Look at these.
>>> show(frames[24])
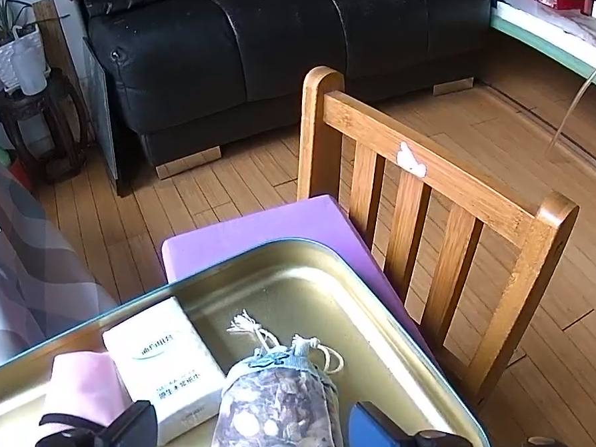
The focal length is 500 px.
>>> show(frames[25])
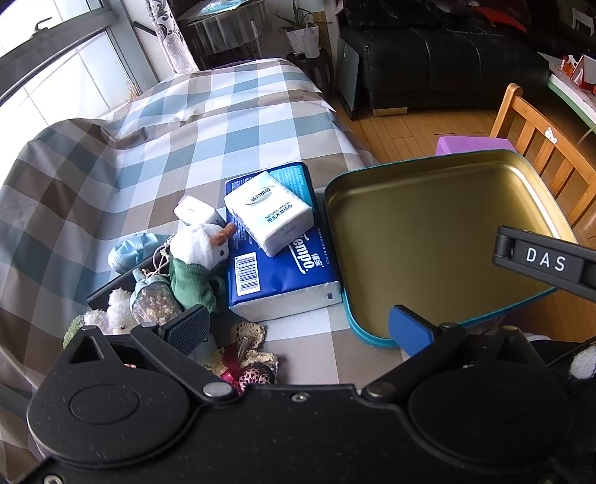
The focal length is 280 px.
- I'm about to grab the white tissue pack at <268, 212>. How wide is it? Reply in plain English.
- About 5.1 cm across.
